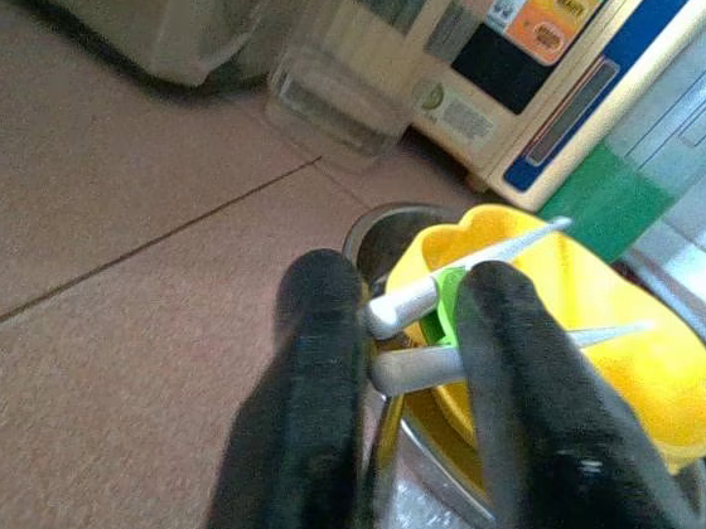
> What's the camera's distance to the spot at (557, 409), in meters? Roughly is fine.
Maybe 0.06 meters.
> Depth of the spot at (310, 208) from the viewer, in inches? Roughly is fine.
Estimated at 10 inches.
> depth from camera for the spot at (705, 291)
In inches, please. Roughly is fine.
19 inches, roughly.
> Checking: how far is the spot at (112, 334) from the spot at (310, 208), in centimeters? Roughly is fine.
My estimate is 12 centimeters.
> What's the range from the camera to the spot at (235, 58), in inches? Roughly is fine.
The depth is 10 inches.
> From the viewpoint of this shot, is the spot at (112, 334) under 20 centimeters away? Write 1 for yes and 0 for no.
1
